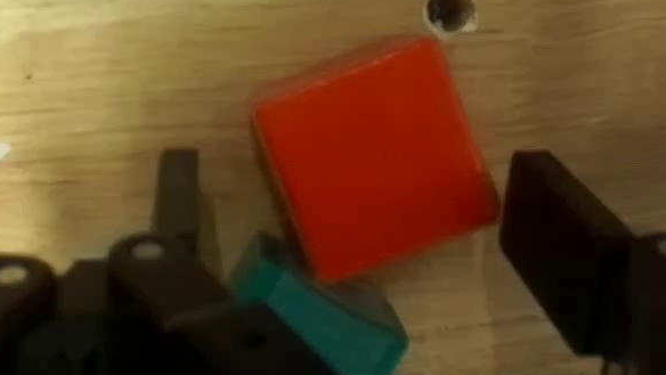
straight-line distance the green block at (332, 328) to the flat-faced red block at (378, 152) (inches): 1.5
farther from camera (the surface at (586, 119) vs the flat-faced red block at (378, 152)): surface at (586, 119)
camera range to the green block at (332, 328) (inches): 6.5
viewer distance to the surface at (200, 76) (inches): 7.0
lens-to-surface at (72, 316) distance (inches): 4.4
